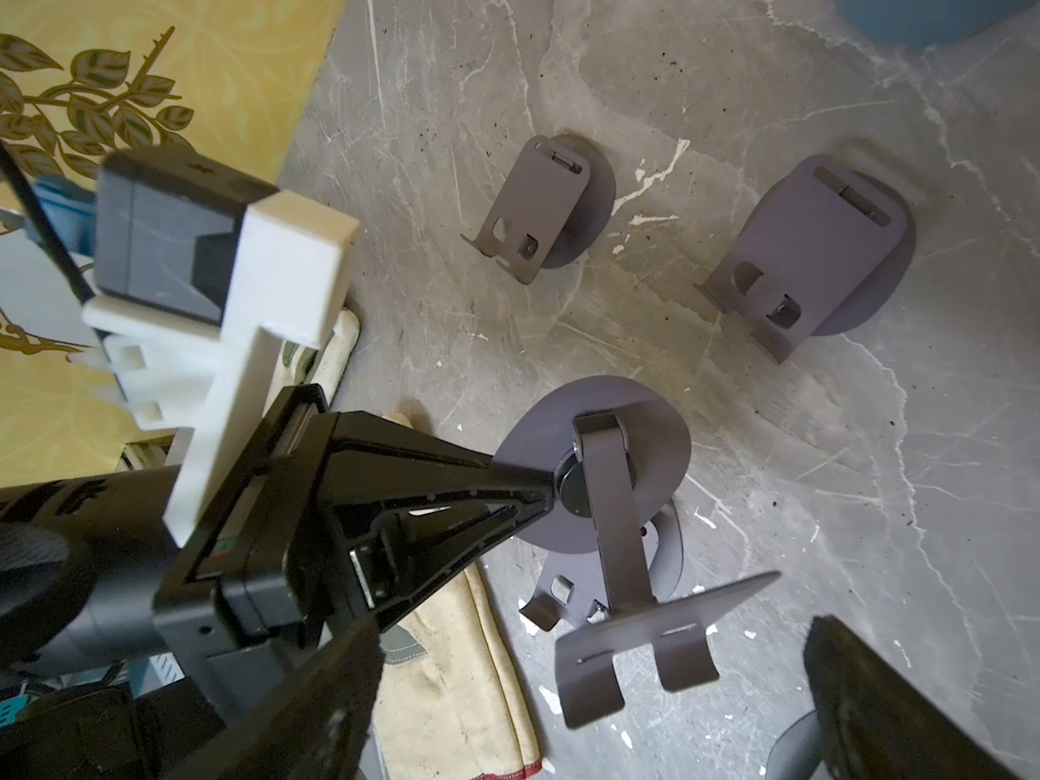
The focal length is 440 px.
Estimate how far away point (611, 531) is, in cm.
13.3
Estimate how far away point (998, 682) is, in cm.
19.4
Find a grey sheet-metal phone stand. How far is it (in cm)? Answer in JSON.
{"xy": [812, 269], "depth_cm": 21.4}
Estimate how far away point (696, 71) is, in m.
0.27
